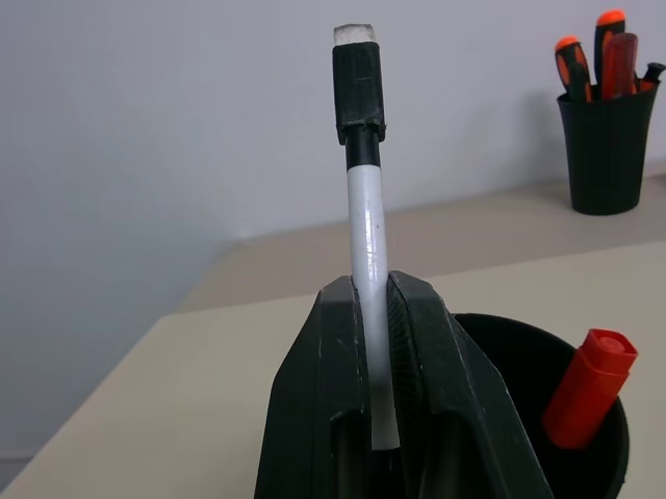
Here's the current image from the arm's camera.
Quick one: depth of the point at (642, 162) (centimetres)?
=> 41.2 centimetres
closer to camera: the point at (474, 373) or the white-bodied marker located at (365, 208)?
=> The point at (474, 373)
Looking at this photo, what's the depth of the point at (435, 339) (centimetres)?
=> 6.8 centimetres
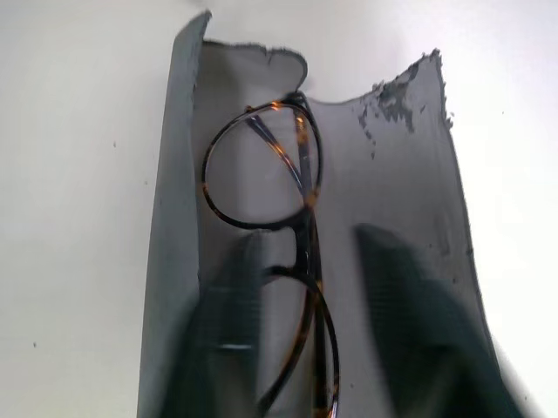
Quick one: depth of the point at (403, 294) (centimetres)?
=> 7.1 centimetres
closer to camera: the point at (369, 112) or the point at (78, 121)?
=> The point at (78, 121)
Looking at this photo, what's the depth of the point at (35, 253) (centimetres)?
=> 11.6 centimetres
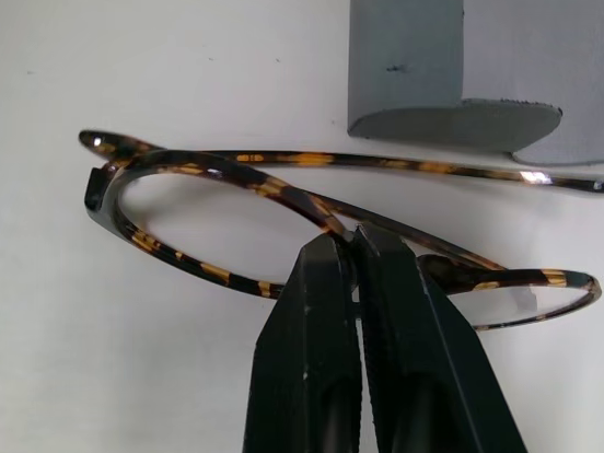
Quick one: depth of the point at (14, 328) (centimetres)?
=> 9.1 centimetres
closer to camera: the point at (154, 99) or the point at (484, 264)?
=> The point at (154, 99)
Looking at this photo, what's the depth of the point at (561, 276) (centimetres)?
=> 10.8 centimetres
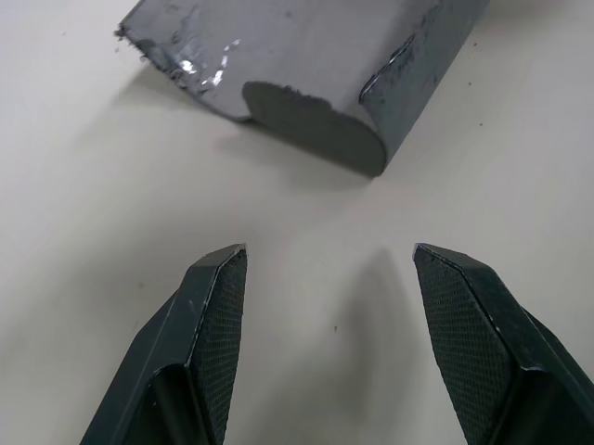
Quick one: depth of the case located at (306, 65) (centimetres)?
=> 15.6 centimetres
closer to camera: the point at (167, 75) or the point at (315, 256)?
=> The point at (315, 256)
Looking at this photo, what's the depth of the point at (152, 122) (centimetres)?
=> 17.2 centimetres
